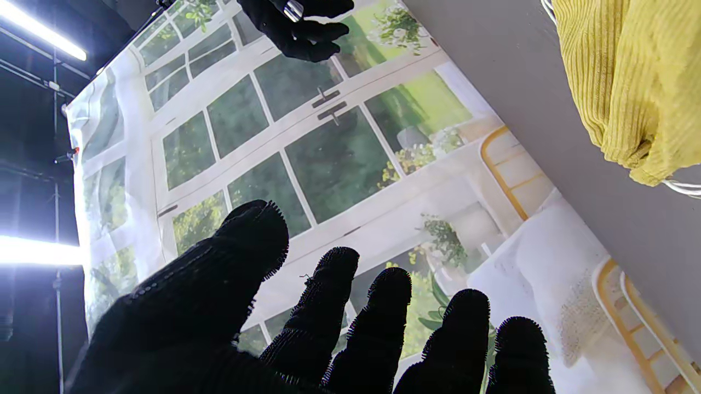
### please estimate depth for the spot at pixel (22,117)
Roughly 185.9cm.

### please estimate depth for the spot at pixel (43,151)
184.3cm from the camera.

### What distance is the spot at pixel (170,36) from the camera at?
Approximately 91.5cm.

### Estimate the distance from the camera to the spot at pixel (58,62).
Roughly 227.3cm.

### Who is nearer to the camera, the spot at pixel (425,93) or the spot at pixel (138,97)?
The spot at pixel (425,93) is nearer.

